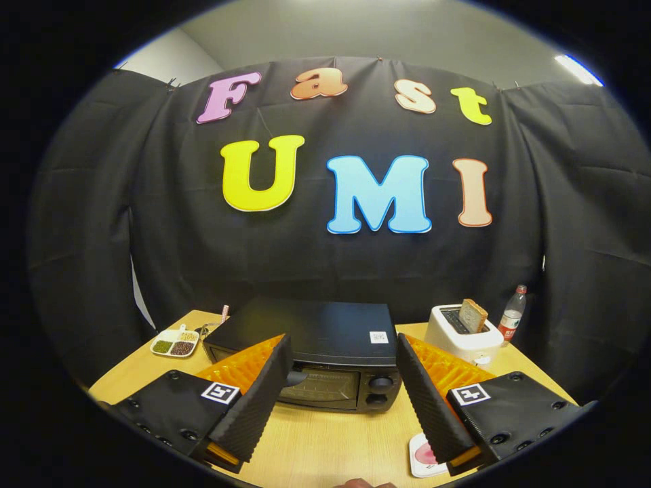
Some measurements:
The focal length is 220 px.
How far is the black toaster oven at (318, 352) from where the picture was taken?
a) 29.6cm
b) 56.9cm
a) 29.6cm
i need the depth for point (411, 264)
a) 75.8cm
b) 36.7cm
a) 75.8cm
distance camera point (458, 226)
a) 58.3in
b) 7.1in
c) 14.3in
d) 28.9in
d) 28.9in
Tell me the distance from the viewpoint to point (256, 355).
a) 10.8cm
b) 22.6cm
a) 10.8cm
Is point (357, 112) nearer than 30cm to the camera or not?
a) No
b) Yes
a) No
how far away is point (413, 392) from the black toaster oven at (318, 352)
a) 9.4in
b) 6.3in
a) 9.4in
